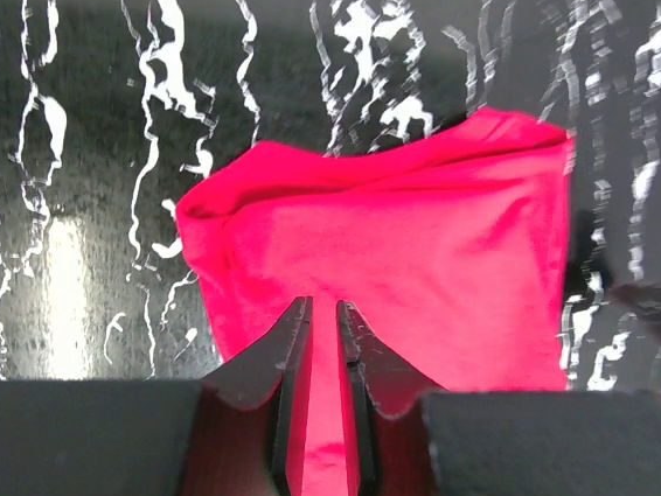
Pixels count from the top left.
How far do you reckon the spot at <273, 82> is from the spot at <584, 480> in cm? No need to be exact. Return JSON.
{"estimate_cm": 24}
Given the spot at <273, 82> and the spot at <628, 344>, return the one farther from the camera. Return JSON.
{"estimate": "spot at <628, 344>"}
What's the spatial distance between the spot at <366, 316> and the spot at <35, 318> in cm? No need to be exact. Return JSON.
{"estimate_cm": 17}
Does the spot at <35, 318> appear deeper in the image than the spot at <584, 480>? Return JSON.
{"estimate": true}
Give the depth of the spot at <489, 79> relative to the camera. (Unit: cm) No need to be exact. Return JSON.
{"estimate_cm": 28}
